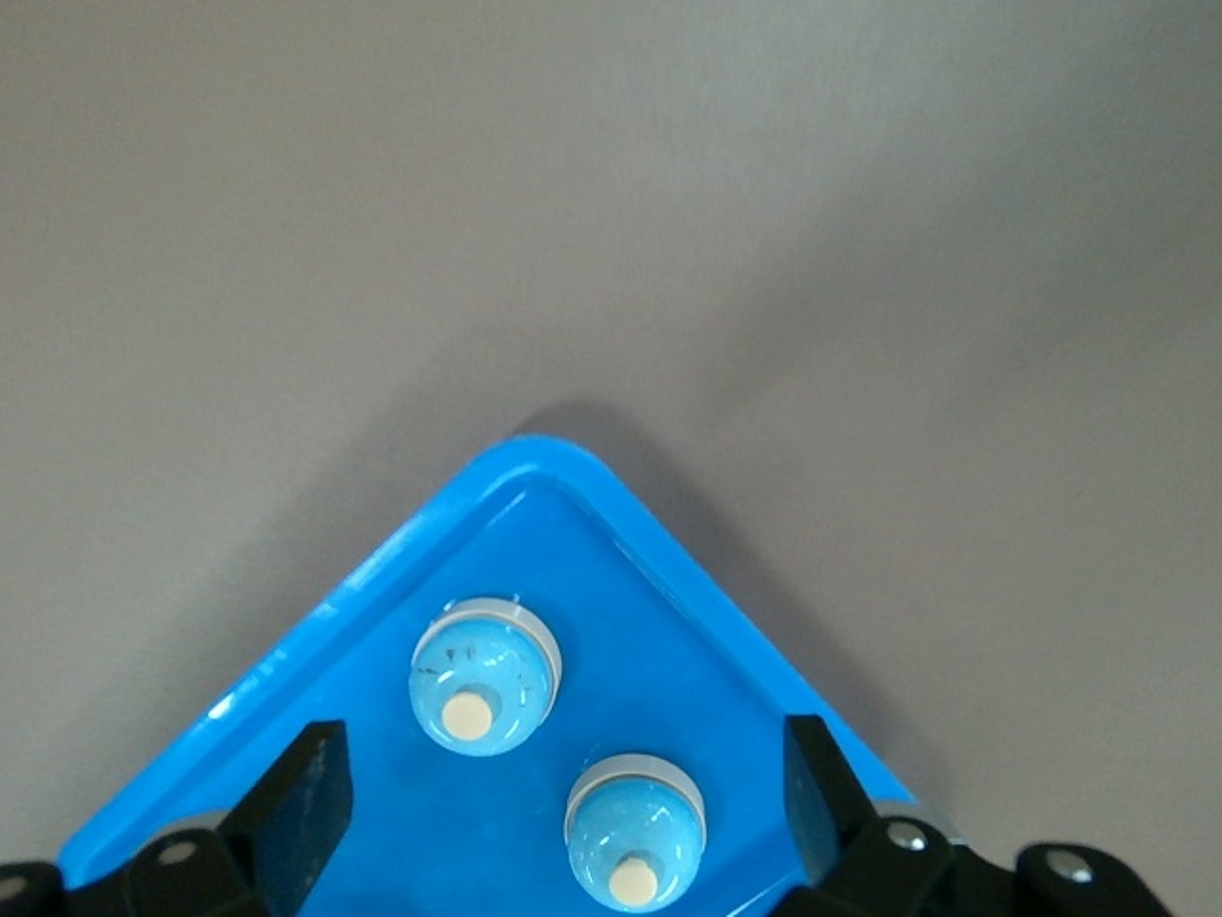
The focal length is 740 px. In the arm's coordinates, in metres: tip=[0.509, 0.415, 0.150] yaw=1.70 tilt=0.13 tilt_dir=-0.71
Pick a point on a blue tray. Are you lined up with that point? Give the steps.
Blue tray: at (673, 677)
Going straight down, the gripper lands at: (616, 546)
Gap right in the picture ≈ 0.022 m
Gap up in the picture ≈ -0.068 m
Picture right, in the arm's axes = (cos(yaw), sin(yaw)) = (cos(1.70), sin(1.70)) = (-0.129, 0.992)
Picture up, in the arm's axes = (-sin(yaw), cos(yaw)) = (-0.992, -0.129)
Move = gap right · picture right + gap up · picture up = 0.022 · (-0.129, 0.992) + (-0.068) · (-0.992, -0.129) = (0.065, 0.031) m
Goal = tip + move = (0.509, 0.415) + (0.065, 0.031) = (0.574, 0.446) m
Length of the move = √(0.065² + 0.031²) = 0.072 m
Lined up (within 0.02 m)? 0.072 ≥ 0.02, so no
